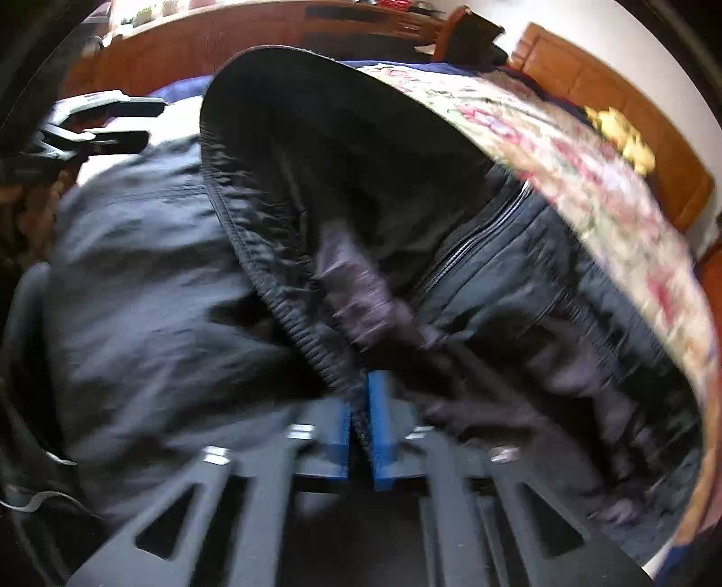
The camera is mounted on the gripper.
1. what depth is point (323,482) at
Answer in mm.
62 mm
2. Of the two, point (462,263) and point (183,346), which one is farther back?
point (462,263)
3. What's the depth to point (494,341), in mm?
174 mm
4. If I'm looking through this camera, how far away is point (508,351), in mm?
174 mm
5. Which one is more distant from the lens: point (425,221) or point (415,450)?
point (425,221)
